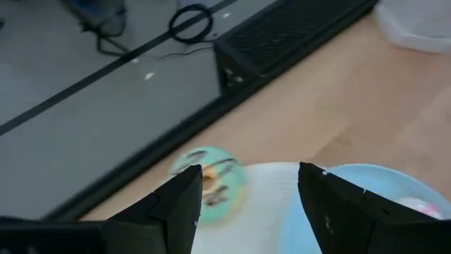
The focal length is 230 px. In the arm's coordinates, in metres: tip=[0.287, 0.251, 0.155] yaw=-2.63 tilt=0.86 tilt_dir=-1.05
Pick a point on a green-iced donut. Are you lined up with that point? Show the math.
Green-iced donut: at (224, 177)
Going straight down, the gripper lands at: (239, 218)
Error right in the picture ≈ -0.015 m
Error up in the picture ≈ 0.036 m
Picture right, in the arm's axes = (cos(yaw), sin(yaw)) = (cos(-2.63), sin(-2.63)) = (-0.872, -0.490)
Picture up, in the arm's axes = (-sin(yaw), cos(yaw)) = (0.490, -0.872)
Move = error right * picture right + error up * picture up = -0.015 * (-0.872, -0.490) + 0.036 * (0.490, -0.872) = (0.031, -0.024) m
New position = tip + move = (0.287, 0.251) + (0.031, -0.024) = (0.318, 0.227) m
Length of the move = sqrt(0.031^2 + (-0.024)^2) = 0.039 m
Lined up (within 0.02 m)? 0.039 >= 0.02, so no
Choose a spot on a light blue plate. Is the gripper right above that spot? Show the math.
Light blue plate: at (392, 184)
Going straight down, the gripper lands at: (239, 218)
Error right in the picture ≈ 0.168 m
Error up in the picture ≈ 0.031 m
Picture right, in the arm's axes = (cos(yaw), sin(yaw)) = (cos(-2.63), sin(-2.63)) = (-0.872, -0.490)
Picture up, in the arm's axes = (-sin(yaw), cos(yaw)) = (0.490, -0.872)
Move = error right * picture right + error up * picture up = 0.168 * (-0.872, -0.490) + 0.031 * (0.490, -0.872) = (-0.131, -0.109) m
New position = tip + move = (0.287, 0.251) + (-0.131, -0.109) = (0.156, 0.142) m
Length of the move = sqrt((-0.131)^2 + (-0.109)^2) = 0.170 m
Lined up (within 0.02 m)? 0.170 >= 0.02, so no
